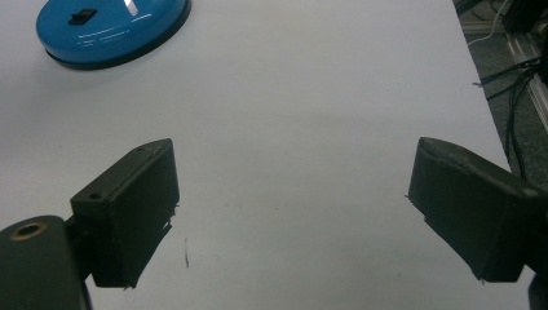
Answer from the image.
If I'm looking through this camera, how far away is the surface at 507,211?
6.3 cm.
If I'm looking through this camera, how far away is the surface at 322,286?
12.8 cm.
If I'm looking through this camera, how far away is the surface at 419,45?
20.3 cm.
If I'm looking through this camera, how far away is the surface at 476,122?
16.3 cm.
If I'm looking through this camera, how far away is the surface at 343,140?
16.8 cm.
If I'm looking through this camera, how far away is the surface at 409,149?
16.0 cm.
